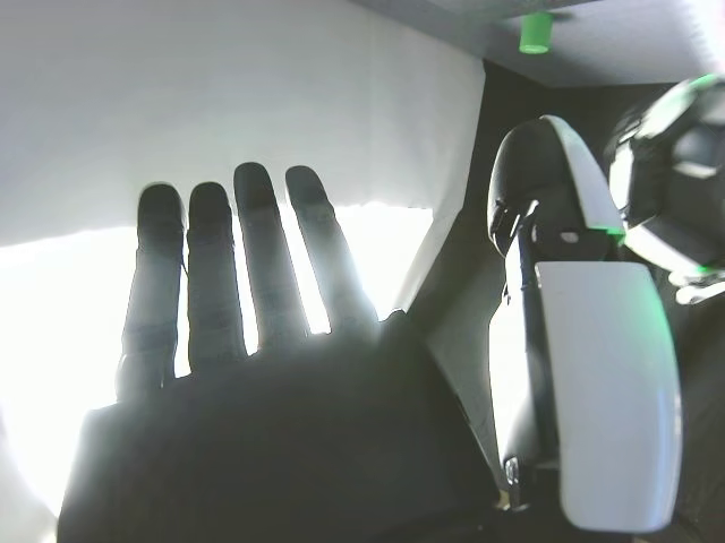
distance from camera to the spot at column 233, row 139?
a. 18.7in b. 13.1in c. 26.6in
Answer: b
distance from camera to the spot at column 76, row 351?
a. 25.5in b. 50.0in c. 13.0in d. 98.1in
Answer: c
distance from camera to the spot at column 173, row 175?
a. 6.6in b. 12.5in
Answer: b
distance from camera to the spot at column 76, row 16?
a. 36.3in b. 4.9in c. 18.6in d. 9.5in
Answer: d
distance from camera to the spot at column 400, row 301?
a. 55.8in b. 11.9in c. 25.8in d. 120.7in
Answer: c
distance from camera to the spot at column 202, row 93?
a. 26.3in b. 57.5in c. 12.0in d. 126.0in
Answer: c
